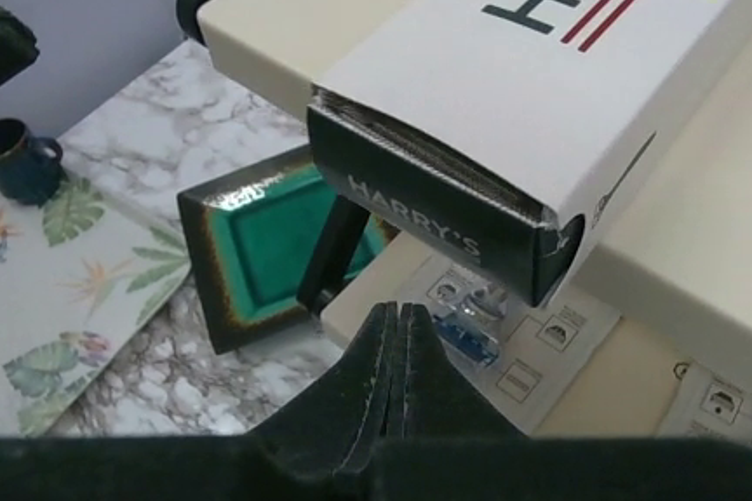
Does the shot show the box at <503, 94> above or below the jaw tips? In the shot, the box at <503, 94> is above the jaw tips.
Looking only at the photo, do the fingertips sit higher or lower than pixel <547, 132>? In the photo, the fingertips appear lower than pixel <547, 132>.
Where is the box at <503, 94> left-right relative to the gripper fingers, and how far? Probably 2.0 cm right.
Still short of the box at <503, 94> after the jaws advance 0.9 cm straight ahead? Yes
